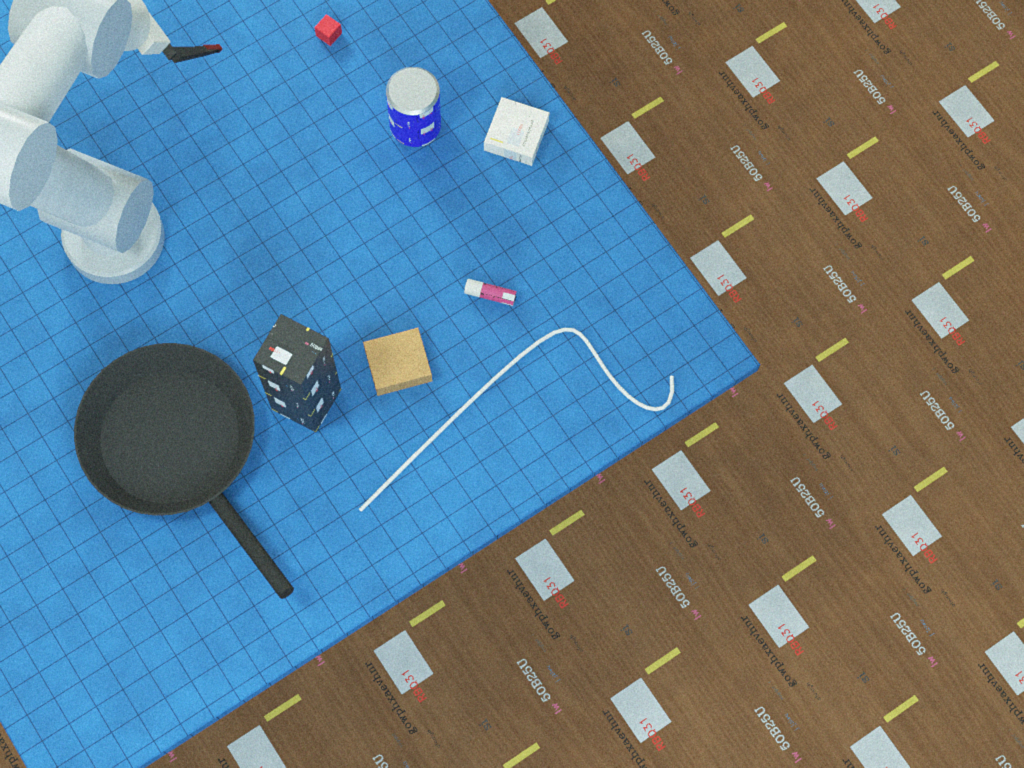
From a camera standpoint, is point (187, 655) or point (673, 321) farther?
point (673, 321)

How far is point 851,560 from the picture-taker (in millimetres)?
3256

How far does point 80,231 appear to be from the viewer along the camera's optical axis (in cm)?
234.5

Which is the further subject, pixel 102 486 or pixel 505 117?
pixel 505 117

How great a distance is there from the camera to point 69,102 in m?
2.559

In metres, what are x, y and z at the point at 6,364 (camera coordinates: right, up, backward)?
(-0.692, 0.027, -2.435)

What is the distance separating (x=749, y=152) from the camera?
138.15 inches

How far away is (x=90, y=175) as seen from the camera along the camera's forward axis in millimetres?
2228

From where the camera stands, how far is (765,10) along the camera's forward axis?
11.838 ft

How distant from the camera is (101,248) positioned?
2.424 m

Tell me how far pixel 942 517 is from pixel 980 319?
403mm

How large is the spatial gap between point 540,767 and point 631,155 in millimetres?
1200

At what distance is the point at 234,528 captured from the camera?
7.591 ft

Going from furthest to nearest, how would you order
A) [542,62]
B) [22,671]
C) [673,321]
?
[542,62] → [673,321] → [22,671]

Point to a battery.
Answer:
(490, 292)

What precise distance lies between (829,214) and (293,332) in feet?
5.087

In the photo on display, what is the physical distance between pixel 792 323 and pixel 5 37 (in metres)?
1.558

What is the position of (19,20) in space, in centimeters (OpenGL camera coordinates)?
(-60.4, 44.6, -218.1)
